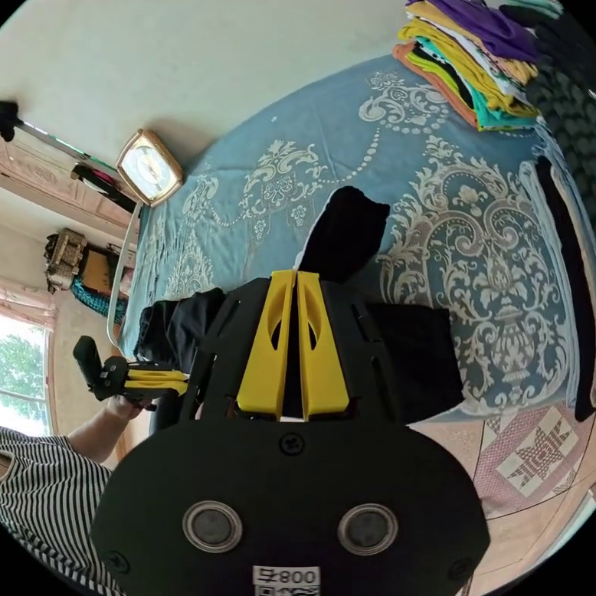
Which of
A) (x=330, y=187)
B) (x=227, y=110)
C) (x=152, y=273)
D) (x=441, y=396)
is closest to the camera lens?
(x=441, y=396)

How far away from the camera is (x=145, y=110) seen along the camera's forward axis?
0.648m

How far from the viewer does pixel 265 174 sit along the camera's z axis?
63.7cm

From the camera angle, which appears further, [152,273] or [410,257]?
[152,273]

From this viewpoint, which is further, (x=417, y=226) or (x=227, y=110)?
(x=227, y=110)

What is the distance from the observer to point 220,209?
2.405 ft

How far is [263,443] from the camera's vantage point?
0.049m

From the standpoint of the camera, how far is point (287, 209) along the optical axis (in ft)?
1.812

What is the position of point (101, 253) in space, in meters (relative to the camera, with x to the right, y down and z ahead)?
(-2.636, -0.528, 2.116)

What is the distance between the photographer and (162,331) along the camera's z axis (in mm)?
708

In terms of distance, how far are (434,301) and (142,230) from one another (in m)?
1.587

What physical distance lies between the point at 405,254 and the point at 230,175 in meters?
0.732

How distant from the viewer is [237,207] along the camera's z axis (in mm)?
677

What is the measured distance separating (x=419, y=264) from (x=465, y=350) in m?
0.170

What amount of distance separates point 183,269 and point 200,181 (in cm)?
46.7

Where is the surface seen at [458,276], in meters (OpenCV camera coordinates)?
(0.278, -0.032, 0.311)

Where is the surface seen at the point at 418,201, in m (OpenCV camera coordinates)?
(0.246, -0.189, 0.368)

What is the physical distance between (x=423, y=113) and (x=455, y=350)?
575mm

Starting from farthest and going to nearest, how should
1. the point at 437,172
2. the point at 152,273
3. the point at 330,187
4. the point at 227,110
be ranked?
the point at 152,273 > the point at 227,110 > the point at 330,187 > the point at 437,172

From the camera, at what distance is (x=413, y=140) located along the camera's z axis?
387 mm

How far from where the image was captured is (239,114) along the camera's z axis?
0.775m

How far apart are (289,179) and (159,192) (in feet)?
3.432

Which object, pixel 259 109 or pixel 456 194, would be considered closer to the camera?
pixel 456 194
